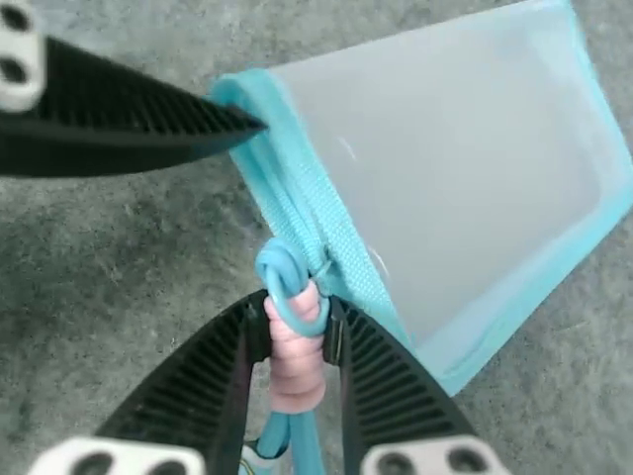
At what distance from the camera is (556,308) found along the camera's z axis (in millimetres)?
243

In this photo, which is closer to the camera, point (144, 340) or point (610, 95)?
point (144, 340)

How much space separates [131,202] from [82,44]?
0.08m

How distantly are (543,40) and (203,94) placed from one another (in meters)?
0.21

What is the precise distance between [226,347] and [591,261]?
22.7 cm

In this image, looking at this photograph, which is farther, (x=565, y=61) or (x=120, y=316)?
(x=565, y=61)

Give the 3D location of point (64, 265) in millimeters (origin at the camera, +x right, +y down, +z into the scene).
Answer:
(-122, 13, 210)

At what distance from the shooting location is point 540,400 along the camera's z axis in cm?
23.4

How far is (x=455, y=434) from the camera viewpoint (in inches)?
3.20

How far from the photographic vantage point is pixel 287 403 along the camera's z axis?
0.13 m

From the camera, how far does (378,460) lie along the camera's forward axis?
7.5cm

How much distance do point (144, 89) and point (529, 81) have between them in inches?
9.11

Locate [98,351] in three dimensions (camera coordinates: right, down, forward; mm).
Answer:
(-105, 53, 208)

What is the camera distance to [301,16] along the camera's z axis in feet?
0.79

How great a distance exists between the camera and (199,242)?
0.22m

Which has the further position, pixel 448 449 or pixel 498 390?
pixel 498 390

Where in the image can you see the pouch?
[446,149]

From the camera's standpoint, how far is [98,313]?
0.688 ft
